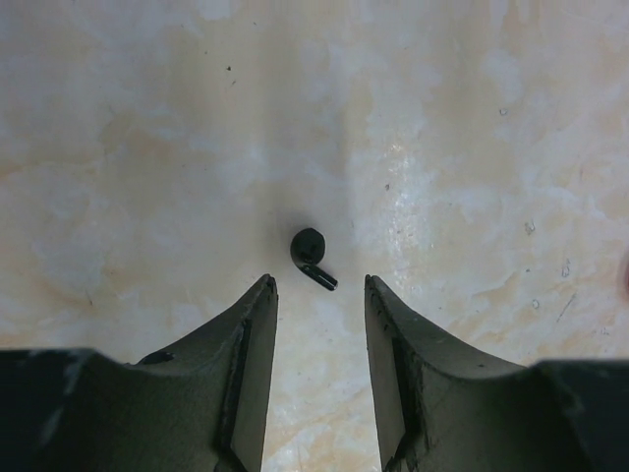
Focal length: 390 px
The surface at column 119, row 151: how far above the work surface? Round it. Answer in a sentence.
Relative to the work surface, the height of the surface at column 119, row 151 is 0.00 m.
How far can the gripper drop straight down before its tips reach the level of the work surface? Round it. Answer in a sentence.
To bring its tips level with the work surface, the hand must descend 0.03 m.
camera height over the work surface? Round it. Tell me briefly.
The camera is 0.16 m above the work surface.
